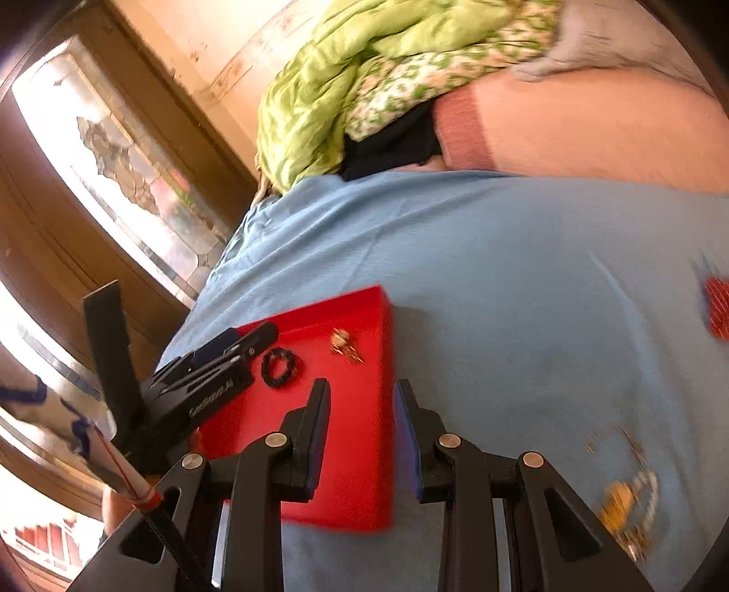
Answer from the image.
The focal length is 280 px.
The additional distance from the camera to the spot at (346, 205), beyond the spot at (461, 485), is 0.413 m.
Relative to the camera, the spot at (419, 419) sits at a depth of 0.090 m.
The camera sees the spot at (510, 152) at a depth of 0.364 m.
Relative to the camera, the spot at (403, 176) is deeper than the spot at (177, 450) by 0.339 m.
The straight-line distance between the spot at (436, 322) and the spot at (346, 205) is 0.297 m.
